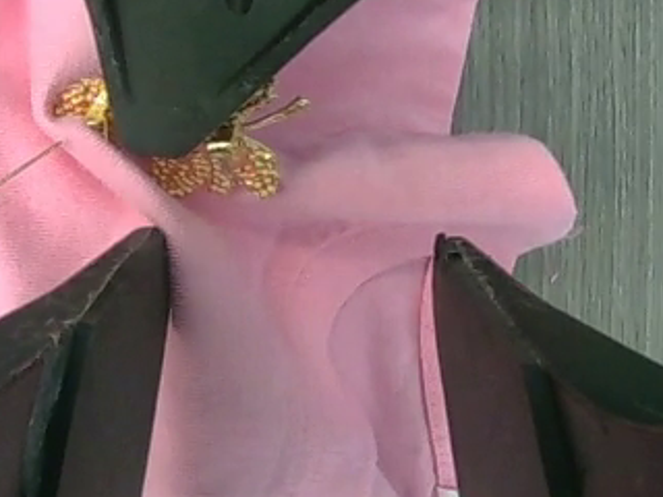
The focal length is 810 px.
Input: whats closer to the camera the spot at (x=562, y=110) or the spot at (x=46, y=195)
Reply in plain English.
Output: The spot at (x=46, y=195) is the nearer one.
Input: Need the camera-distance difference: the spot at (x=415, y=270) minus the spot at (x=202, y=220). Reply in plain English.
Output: It's 1.1 in farther away.
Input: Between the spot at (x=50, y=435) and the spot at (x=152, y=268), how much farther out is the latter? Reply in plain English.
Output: About 2.0 in.
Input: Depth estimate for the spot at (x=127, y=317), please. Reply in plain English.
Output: Close to 4.6 in.
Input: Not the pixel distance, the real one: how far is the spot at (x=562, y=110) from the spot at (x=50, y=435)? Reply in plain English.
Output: Approximately 6.5 in.
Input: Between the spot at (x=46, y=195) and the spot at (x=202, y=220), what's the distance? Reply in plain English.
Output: roughly 1.2 in
